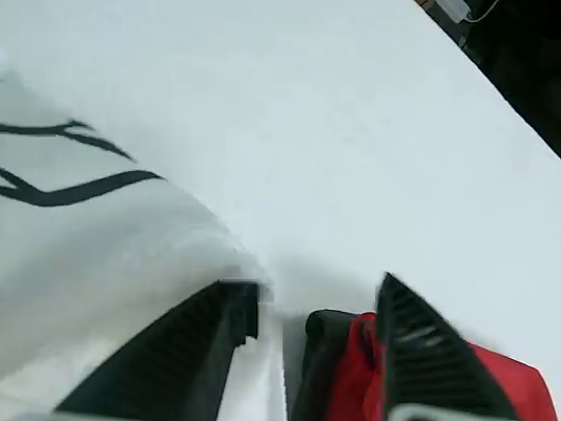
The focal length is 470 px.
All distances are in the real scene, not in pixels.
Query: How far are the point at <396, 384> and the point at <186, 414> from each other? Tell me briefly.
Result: They're about 3.5 centimeters apart.
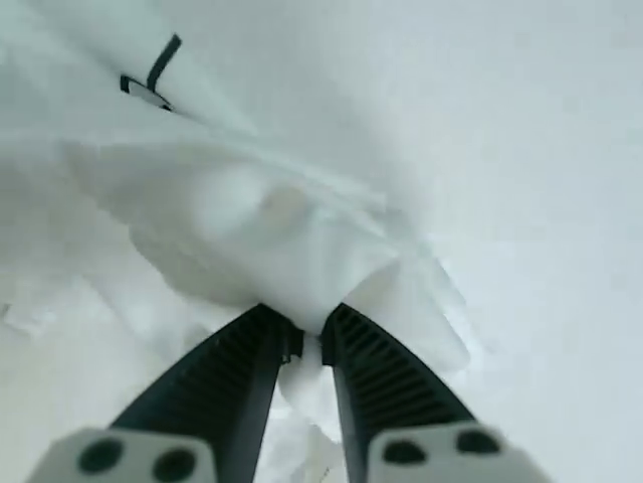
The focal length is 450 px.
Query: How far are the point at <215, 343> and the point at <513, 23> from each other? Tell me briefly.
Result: They're about 19.4 centimeters apart.
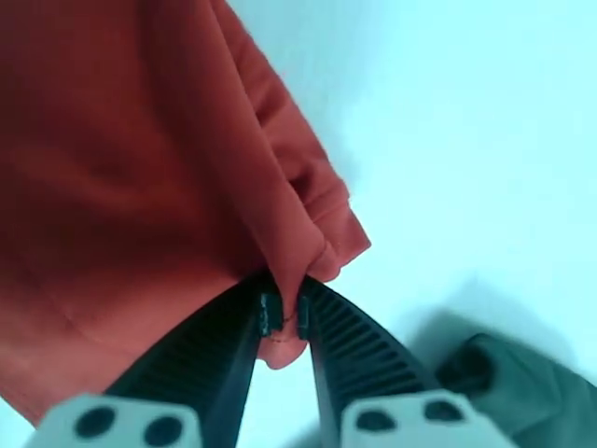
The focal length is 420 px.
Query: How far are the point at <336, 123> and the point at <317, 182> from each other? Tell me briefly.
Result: They're about 2.7 centimeters apart.
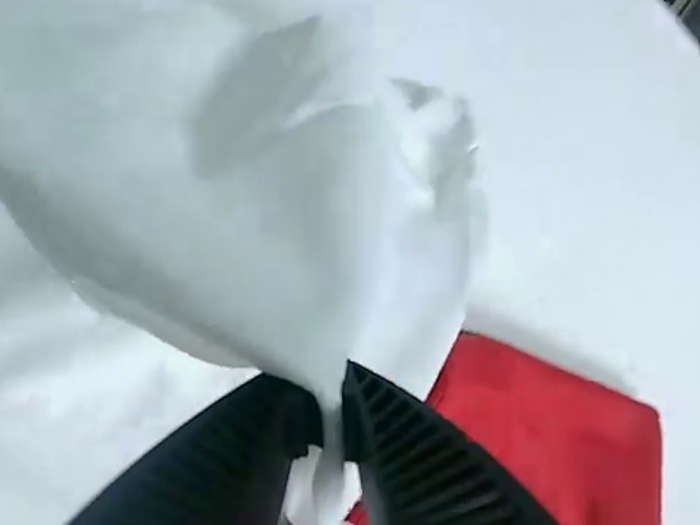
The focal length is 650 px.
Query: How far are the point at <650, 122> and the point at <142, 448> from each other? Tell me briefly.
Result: They're about 28.1 centimeters apart.
